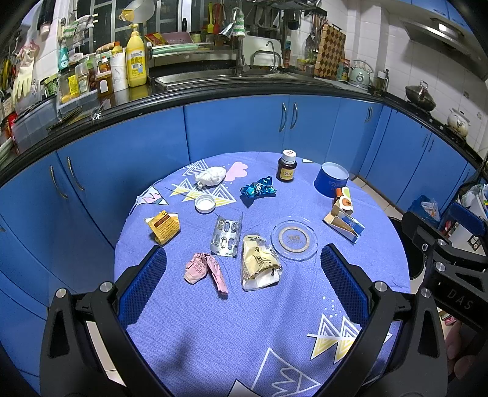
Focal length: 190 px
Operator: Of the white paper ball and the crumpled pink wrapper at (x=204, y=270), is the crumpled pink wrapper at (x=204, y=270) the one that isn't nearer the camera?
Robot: no
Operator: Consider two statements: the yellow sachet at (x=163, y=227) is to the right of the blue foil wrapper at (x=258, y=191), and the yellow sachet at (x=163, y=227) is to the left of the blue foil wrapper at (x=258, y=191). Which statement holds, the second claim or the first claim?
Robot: the second claim
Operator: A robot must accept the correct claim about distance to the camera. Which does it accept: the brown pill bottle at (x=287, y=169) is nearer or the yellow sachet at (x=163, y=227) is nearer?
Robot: the yellow sachet is nearer
